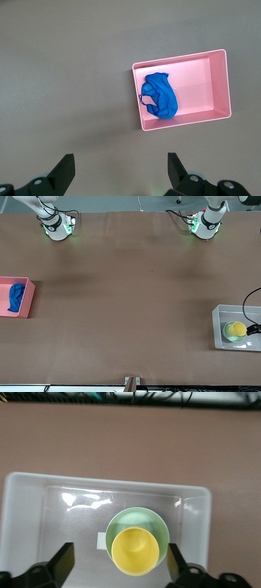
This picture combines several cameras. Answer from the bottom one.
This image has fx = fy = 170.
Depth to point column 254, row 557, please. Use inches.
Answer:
about 14.5 in
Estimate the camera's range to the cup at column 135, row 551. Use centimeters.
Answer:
about 34.4 cm
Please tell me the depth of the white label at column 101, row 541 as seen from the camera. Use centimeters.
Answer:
about 36.2 cm
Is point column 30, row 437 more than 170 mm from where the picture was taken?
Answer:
yes
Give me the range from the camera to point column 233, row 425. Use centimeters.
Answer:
about 37.9 cm
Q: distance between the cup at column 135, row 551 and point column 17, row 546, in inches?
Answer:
about 8.4 in
